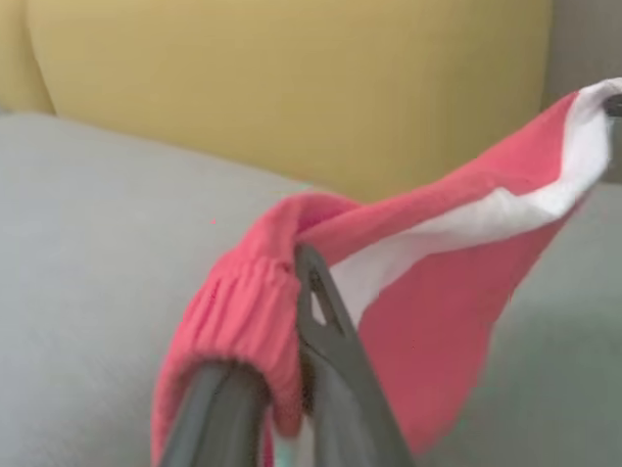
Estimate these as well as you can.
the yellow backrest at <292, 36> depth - 25 inches.
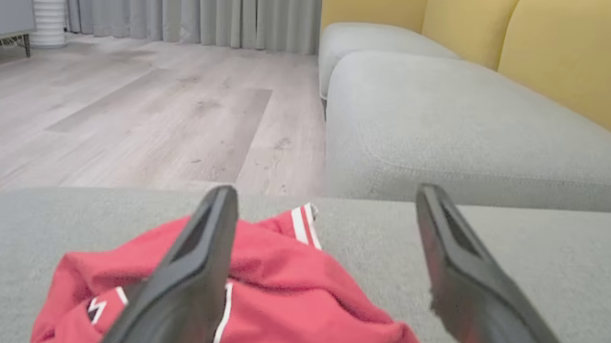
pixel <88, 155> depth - 56 inches.
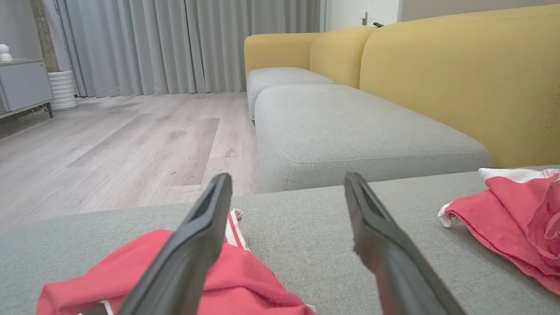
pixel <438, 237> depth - 11 inches.
